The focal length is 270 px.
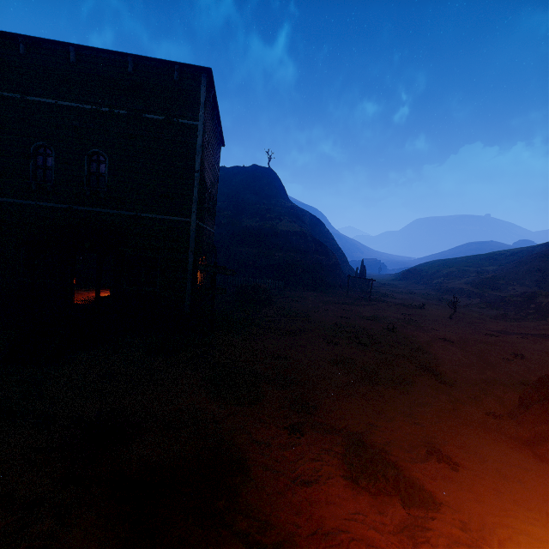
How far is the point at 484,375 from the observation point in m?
11.0

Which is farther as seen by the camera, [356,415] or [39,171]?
[39,171]

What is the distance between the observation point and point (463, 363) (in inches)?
481

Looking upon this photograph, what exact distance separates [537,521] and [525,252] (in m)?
59.3

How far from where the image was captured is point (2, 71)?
1052 cm

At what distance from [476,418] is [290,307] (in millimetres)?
13247

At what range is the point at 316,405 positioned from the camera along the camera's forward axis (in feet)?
25.0

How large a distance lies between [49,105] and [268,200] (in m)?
40.8

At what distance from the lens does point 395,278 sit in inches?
2377

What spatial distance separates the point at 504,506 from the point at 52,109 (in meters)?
17.7

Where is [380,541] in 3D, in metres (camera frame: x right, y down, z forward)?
(1.57, 3.96, 4.07)

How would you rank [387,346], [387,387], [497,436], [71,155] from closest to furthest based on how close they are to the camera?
[497,436] < [387,387] < [71,155] < [387,346]

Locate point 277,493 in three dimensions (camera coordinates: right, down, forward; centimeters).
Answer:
(5, 376, 470)

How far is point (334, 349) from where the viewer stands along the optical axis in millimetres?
12406

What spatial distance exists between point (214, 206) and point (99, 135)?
7688 mm

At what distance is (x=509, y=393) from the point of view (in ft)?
31.5

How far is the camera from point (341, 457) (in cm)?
571

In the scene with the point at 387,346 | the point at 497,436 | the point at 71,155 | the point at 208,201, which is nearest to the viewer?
the point at 497,436

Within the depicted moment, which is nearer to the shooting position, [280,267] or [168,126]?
[168,126]

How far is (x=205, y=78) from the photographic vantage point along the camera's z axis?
37.2 feet

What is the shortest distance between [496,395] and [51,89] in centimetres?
1991

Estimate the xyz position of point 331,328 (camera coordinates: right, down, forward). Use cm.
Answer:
(316, 302, 1522)

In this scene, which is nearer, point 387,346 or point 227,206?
point 387,346
